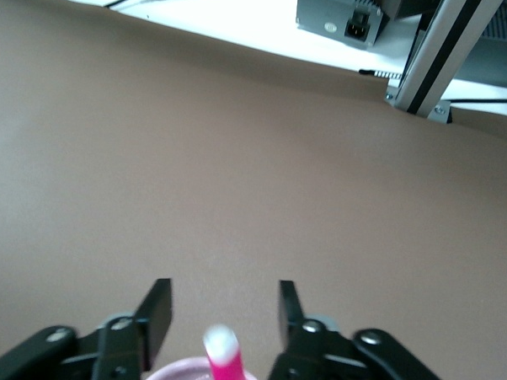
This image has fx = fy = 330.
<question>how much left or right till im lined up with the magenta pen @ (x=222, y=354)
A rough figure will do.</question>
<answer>Left by 3 millimeters</answer>
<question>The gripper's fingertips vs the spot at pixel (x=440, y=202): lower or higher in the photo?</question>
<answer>Lower</answer>
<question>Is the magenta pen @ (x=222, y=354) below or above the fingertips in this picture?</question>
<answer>Below</answer>
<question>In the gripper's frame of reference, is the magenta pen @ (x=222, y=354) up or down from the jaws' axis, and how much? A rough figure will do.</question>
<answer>Down by 37 millimeters</answer>
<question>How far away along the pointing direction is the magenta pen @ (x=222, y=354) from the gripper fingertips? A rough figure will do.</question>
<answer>8 millimeters</answer>
